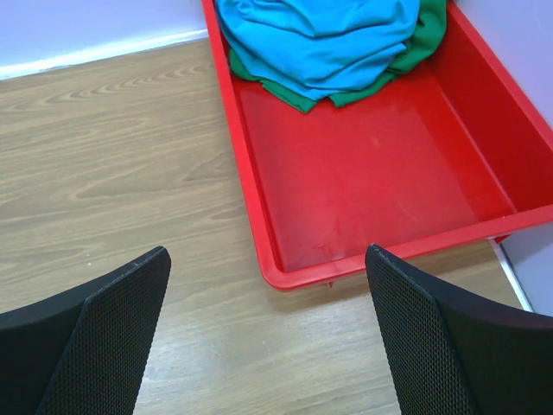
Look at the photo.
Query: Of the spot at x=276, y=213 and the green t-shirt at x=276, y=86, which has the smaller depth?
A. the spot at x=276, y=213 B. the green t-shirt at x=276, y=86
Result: A. the spot at x=276, y=213
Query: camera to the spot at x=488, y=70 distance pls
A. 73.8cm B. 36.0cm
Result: B. 36.0cm
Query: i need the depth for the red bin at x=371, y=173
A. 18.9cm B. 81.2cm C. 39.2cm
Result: C. 39.2cm
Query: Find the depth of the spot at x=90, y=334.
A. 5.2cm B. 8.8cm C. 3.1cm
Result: B. 8.8cm
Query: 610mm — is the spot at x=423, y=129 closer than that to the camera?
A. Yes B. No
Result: A. Yes
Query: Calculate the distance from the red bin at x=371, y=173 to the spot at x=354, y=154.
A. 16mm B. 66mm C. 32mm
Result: C. 32mm
